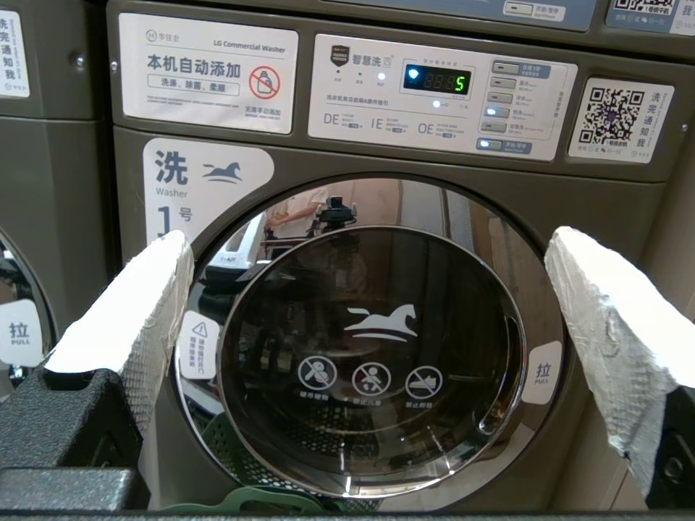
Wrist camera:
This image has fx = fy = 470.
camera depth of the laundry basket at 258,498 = 69 cm
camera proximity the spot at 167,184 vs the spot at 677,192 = The spot at 167,184
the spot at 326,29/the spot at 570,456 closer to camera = The spot at 326,29
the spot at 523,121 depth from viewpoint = 52 cm
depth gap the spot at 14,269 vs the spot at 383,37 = 10 cm
